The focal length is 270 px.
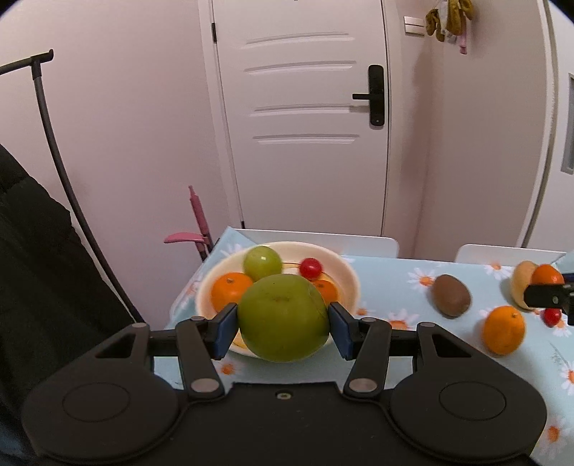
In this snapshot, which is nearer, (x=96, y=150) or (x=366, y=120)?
(x=96, y=150)

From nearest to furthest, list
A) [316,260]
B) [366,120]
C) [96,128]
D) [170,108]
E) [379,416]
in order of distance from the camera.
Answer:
[379,416]
[316,260]
[96,128]
[170,108]
[366,120]

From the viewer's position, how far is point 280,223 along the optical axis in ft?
4.73

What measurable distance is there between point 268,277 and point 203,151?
1152 millimetres

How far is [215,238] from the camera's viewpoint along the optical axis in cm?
134.5

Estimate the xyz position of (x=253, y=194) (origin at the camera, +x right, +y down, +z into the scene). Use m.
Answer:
(-0.160, -0.279, 1.375)

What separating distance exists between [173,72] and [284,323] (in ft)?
3.58

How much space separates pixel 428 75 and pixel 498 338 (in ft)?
3.61

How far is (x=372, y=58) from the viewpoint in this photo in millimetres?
862

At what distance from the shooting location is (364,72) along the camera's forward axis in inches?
35.87

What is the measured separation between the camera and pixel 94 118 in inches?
21.19

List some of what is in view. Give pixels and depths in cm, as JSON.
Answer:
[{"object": "shiny red cherry tomato", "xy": [310, 268], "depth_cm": 35.4}, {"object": "oval cream bowl", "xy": [350, 278], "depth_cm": 32.6}, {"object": "fuzzy brown oval kiwi", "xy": [451, 296], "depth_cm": 28.0}, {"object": "round mandarin", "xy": [230, 290], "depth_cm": 30.1}, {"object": "dimpled orange", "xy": [503, 330], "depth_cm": 20.9}, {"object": "smooth green fruit", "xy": [262, 262], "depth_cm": 33.9}]

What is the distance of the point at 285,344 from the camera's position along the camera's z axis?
0.409ft

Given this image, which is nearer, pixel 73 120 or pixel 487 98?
pixel 487 98

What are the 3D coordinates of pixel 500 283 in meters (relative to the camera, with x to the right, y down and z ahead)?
(0.338, 0.056, 0.315)

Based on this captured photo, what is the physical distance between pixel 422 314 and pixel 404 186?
39.92 inches

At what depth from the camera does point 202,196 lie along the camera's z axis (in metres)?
1.18

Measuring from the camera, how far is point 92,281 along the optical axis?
0.48 m
